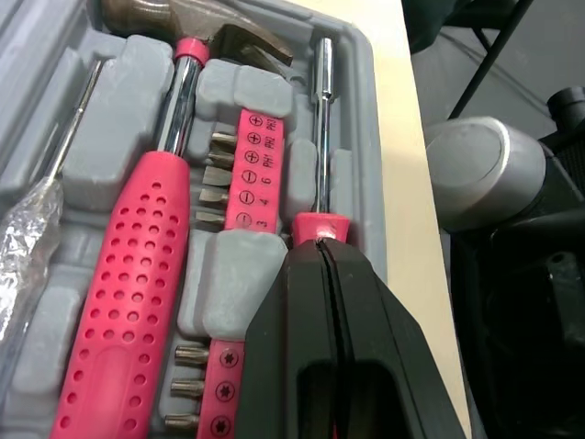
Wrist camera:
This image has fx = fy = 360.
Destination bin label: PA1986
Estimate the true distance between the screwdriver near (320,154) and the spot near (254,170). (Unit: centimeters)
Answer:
2.7 cm.
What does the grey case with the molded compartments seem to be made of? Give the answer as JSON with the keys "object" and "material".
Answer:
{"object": "grey case", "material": "plastic"}
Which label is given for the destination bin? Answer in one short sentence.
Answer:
The destination bin's label is PA1986.
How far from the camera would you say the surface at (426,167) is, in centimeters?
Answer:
16.2 cm.
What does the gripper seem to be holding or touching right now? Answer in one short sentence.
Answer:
Its closed dark fingers are over a tool with a pink handle and a metal shaft, but it's unclear whether they are touching it.
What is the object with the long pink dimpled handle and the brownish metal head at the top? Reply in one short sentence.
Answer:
It is a hammer.
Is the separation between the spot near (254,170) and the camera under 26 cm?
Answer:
Yes.
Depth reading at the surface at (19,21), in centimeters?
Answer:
10.7 cm.
